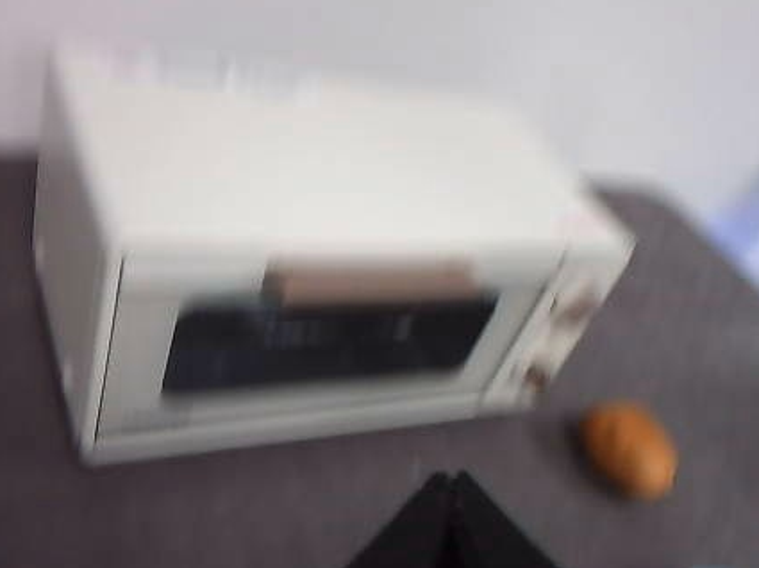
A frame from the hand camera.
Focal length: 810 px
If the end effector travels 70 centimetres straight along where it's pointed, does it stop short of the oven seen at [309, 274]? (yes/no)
no

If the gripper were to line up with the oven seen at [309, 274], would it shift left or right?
left

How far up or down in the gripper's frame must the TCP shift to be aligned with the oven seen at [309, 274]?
5.4 centimetres down

